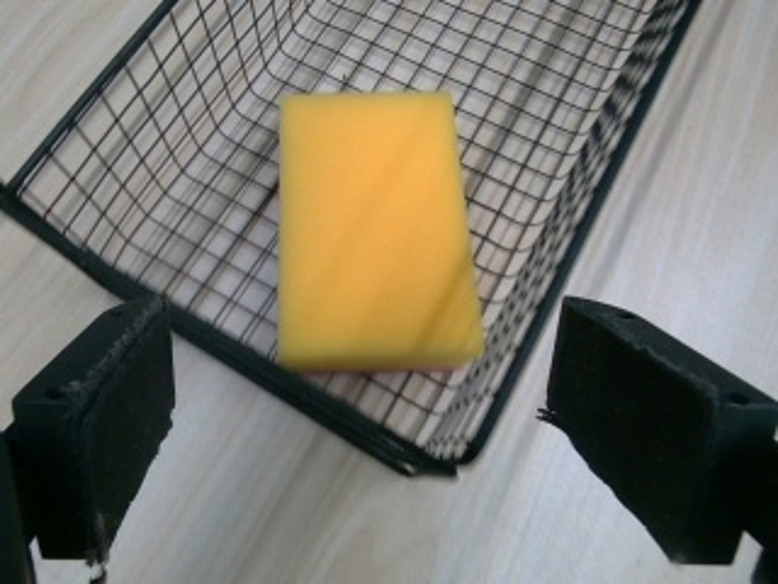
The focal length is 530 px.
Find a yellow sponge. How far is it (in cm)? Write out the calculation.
Pixel: (378, 307)
Endpoints: (280, 231), (465, 231)
Span in the image = 465 − 280 = 185 px
Physical span ≈ 6.6 cm
Distance from the camera = focal length × physical span / span in the image = 530 × 6.6 / 185 = 18.9 cm
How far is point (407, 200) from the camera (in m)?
0.191
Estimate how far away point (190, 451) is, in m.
0.201
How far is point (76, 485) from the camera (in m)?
0.065
